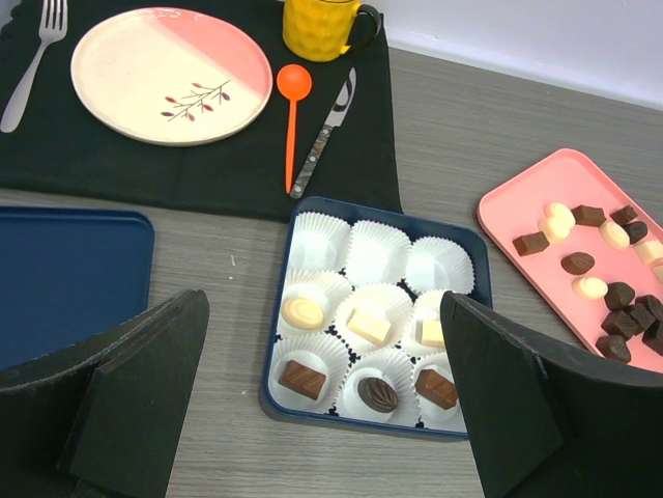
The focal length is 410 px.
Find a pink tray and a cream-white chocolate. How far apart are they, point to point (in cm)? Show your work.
Pink tray: pixel (567, 178), depth ≈ 52.1 cm
Cream-white chocolate: pixel (591, 287), depth ≈ 43.2 cm
Offset across the image ≈ 13.5 cm
Depth offset = 52.1 − 43.2 = 8.9 cm
Total distance = √(offset across the image² + depth offset²) = √(13.5² + 8.9²) = 16.2 cm
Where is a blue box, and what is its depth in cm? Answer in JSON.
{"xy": [418, 227], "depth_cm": 39.0}
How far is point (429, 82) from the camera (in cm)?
55.3
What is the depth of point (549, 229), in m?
0.460
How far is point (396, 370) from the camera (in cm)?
34.7
